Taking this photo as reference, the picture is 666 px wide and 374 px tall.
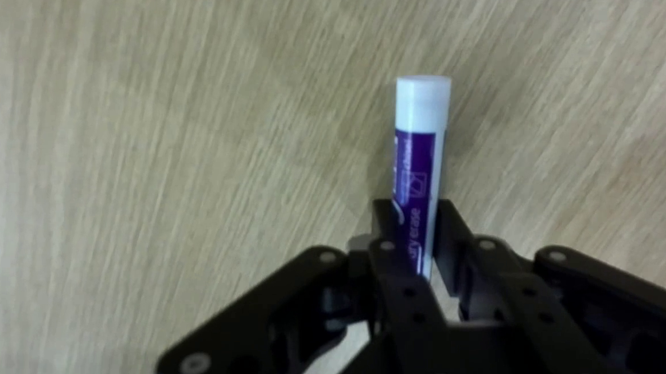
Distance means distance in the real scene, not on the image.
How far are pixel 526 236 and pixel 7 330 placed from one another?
0.806 ft

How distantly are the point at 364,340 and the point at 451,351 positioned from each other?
13.6 cm

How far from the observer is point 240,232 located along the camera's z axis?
183 millimetres

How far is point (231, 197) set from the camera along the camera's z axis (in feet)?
0.581

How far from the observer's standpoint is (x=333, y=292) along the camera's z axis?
116 millimetres

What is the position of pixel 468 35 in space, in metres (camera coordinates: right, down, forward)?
(0.050, -0.056, 0.154)

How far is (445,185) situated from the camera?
17.6 centimetres

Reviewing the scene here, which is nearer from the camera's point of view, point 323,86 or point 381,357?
point 381,357

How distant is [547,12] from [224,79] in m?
0.121

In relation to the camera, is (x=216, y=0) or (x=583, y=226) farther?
(x=583, y=226)

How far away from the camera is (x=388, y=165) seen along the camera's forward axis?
0.560 feet

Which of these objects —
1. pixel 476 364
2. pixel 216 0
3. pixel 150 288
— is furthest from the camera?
pixel 150 288

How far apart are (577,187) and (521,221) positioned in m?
0.026

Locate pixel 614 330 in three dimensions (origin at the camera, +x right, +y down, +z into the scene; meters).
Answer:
(0.071, 0.036, 0.106)

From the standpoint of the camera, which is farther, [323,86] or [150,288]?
[150,288]

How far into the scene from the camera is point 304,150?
169 mm

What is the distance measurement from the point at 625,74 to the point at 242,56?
0.145 metres

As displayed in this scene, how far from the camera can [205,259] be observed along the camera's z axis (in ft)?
0.617

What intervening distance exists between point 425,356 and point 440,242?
87 mm

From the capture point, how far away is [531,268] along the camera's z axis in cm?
12.4

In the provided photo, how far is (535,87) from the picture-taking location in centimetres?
16.1

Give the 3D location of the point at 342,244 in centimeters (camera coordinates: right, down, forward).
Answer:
(0.4, 2.5, 18.5)

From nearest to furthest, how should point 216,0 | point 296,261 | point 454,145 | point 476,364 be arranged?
point 476,364
point 296,261
point 216,0
point 454,145
